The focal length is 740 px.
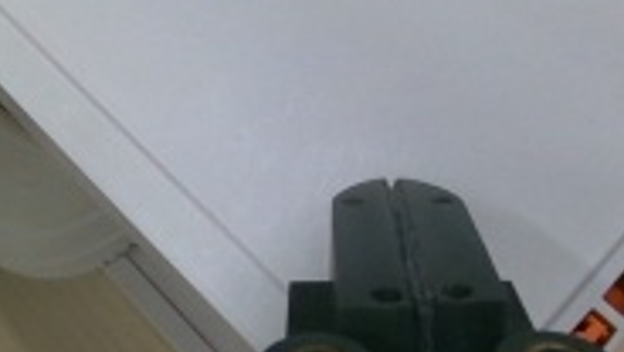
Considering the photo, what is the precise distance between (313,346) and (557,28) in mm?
95

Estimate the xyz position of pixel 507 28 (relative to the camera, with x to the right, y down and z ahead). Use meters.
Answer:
(0.037, -0.028, 0.141)

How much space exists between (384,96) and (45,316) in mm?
201

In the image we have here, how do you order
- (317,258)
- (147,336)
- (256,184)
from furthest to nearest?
(147,336) > (256,184) > (317,258)

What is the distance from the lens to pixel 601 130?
0.132 metres

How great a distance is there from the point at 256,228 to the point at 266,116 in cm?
3.0

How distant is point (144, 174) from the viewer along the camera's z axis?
0.410 ft

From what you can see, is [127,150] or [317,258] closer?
[317,258]

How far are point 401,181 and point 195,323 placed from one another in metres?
0.185

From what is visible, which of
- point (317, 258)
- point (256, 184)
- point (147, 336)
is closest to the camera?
point (317, 258)

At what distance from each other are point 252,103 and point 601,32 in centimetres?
6.8

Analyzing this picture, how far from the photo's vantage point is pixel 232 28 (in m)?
0.139

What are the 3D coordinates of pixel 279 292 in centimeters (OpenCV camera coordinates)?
(-0.4, 1.5, 9.6)

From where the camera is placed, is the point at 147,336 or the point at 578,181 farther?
the point at 147,336

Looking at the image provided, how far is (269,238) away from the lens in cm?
10.4

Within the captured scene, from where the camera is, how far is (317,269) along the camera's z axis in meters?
0.098

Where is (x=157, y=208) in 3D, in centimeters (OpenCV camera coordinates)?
(-2.5, 0.5, 12.2)

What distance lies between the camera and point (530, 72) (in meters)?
0.137

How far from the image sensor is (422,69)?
0.449 feet

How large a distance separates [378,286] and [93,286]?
0.755 feet

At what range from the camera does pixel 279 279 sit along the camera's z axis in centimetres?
9.7

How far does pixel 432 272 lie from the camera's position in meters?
0.082

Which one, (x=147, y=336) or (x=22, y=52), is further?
(x=147, y=336)
